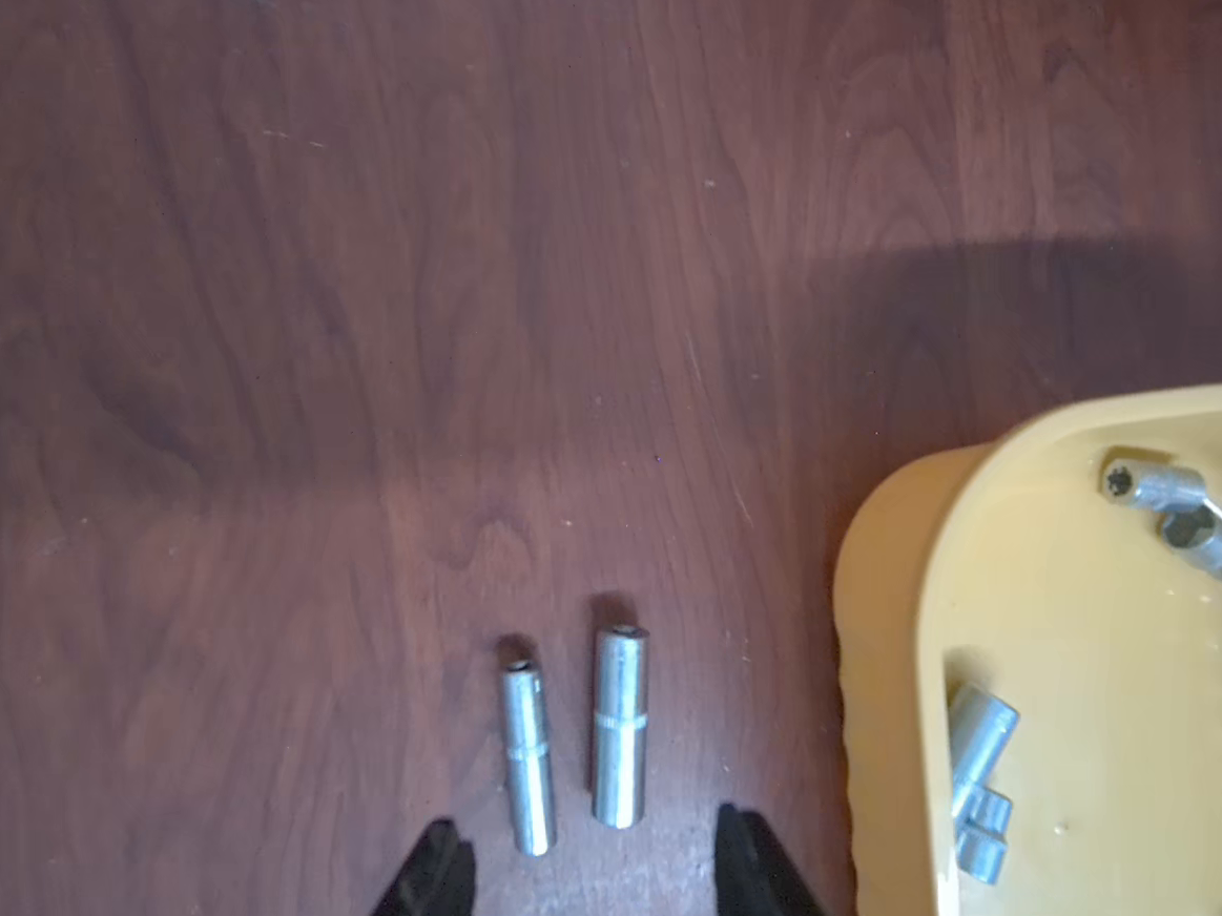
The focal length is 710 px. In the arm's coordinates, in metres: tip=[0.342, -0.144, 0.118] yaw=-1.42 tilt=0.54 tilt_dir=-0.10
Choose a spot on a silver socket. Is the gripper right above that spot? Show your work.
Silver socket: pixel (620, 643)
Where the gripper would land: (552, 634)
Error right in the picture ≈ 0.018 m
Error up in the picture ≈ 0.000 m
Picture right, in the arm's axes = (cos(yaw), sin(yaw)) = (cos(-1.42), sin(-1.42)) = (0.150, -0.989)
Picture up, in the arm's axes = (-sin(yaw), cos(yaw)) = (0.989, 0.150)
Move = error right × picture right + error up × picture up = 0.018 × (0.150, -0.989) + 0.000 × (0.989, 0.150) = (0.003, -0.018) m
Target = tip + move = (0.342, -0.144) + (0.003, -0.018) = (0.345, -0.162) m
Distance to move = √(0.003² + (-0.018)²) = 0.018 m
Lined up (within 0.02 m)? 0.018 < 0.02, so yes
